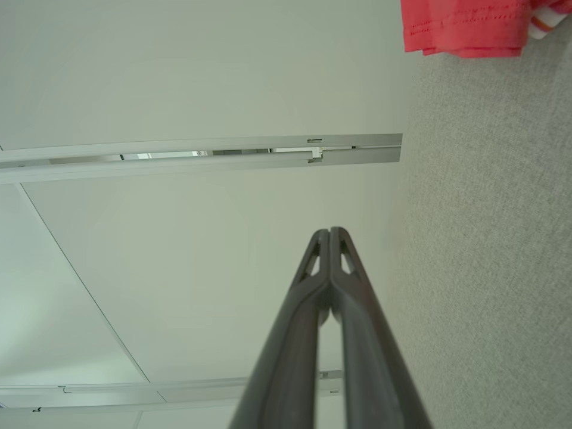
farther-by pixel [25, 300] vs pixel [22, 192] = 222 mm.
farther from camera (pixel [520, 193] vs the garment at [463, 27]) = Pixel [520, 193].
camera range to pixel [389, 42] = 585 mm.
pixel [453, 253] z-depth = 244 mm.
